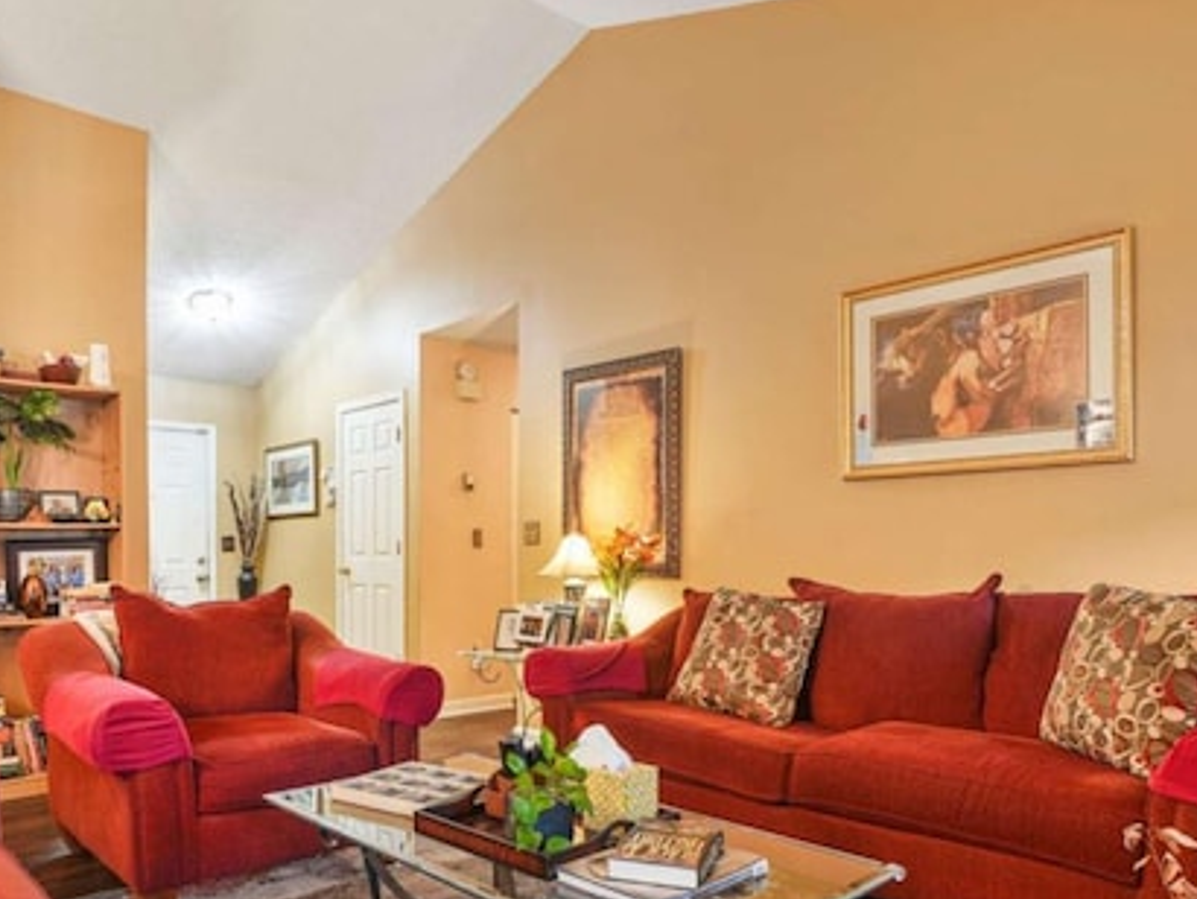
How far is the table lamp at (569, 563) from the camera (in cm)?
428.5
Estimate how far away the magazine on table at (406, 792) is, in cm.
208.0
